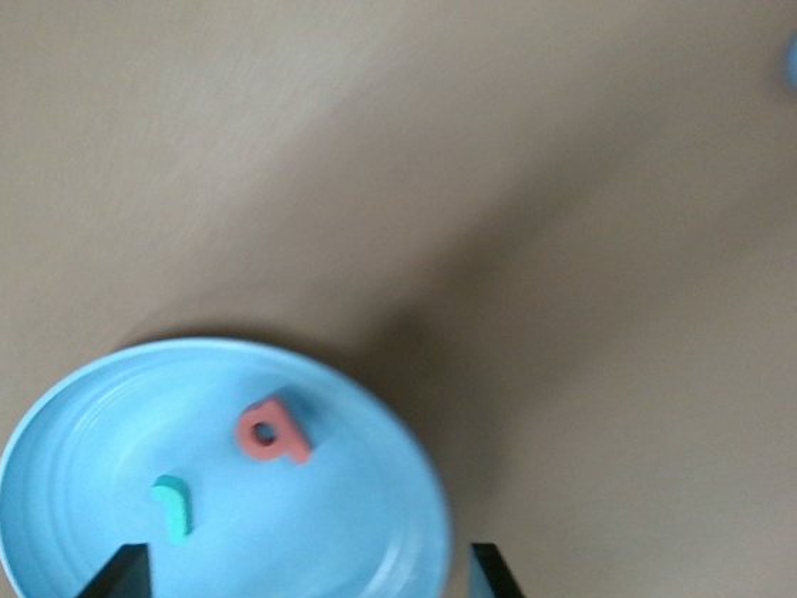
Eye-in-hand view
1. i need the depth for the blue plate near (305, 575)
10.2 inches
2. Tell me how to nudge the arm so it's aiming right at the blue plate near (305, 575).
left by 0.4 inches; down by 2.1 inches
